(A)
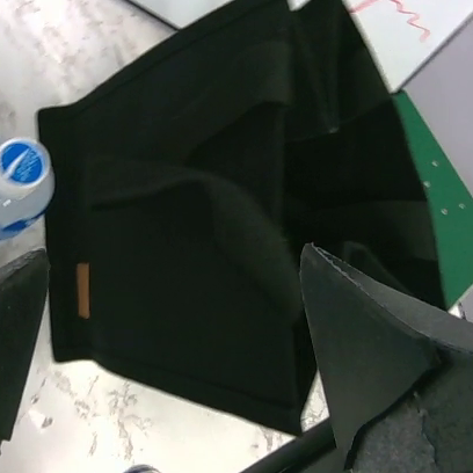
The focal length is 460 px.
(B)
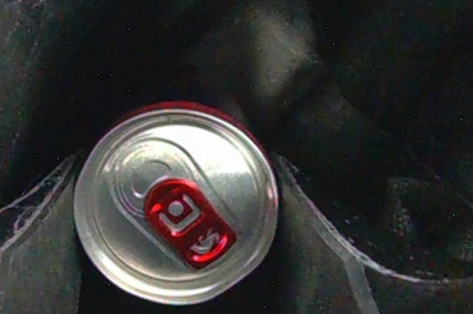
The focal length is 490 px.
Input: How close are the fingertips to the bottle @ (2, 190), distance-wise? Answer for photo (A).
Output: Around 0.143m to the bottle @ (2, 190).
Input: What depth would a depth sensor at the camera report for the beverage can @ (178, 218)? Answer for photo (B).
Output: Around 0.120m.
